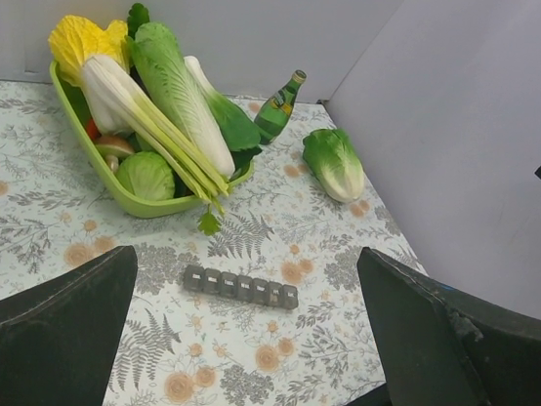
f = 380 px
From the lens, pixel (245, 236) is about 0.714 m away.
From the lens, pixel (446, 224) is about 0.899 m away.
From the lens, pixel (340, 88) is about 1.119 m away.
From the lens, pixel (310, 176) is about 0.907 m away.
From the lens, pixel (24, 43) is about 0.646 m away.
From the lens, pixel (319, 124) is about 1.060 m away.
